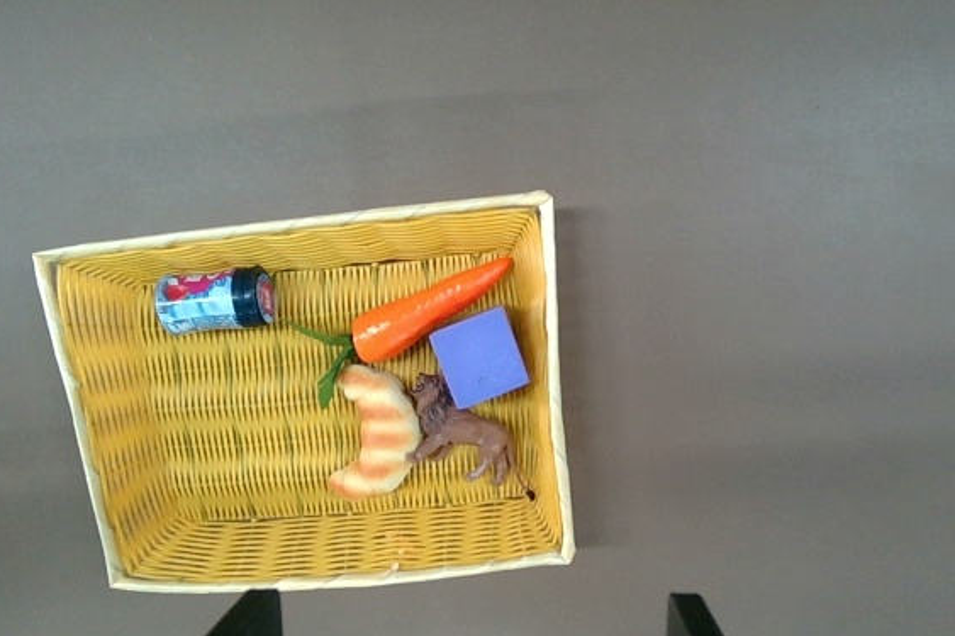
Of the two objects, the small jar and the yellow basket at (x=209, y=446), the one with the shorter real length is the small jar.
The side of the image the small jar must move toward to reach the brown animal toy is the right.
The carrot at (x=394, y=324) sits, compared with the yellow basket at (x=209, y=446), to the right in the photo.
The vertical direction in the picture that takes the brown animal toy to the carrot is up.
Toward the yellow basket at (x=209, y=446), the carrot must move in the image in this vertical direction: down.
